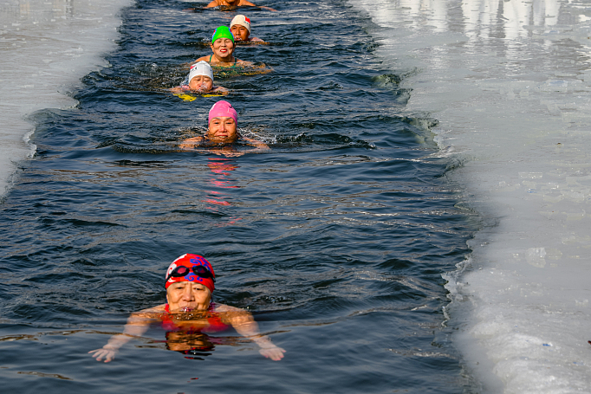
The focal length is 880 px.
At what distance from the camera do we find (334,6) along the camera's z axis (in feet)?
62.8

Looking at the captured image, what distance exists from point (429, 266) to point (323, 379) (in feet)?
5.65

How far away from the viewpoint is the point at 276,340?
489 centimetres

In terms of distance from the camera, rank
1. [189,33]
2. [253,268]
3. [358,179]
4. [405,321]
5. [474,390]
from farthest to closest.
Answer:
[189,33], [358,179], [253,268], [405,321], [474,390]

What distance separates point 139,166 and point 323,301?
343 cm

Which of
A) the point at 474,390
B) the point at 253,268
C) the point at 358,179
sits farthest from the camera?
the point at 358,179

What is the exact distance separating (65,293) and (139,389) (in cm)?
148

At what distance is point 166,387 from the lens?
4335mm

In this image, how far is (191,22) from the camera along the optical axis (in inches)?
692

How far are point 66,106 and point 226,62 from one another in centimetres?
346

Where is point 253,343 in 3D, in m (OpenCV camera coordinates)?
(-0.23, 0.81, 4.88)

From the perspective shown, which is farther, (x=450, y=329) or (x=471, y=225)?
(x=471, y=225)

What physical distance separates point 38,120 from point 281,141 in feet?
8.51

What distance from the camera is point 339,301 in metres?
5.46

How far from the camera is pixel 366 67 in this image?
1240 cm

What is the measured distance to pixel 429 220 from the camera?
6.75 metres

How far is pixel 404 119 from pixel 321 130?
2.98 ft

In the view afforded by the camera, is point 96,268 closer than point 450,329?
No

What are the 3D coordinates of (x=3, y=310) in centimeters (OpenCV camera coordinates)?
(-177, 69, 526)

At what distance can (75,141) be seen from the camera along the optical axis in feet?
29.2

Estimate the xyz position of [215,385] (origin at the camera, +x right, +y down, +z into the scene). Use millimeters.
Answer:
(-400, 941, 4373)

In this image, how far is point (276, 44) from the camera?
15041 millimetres
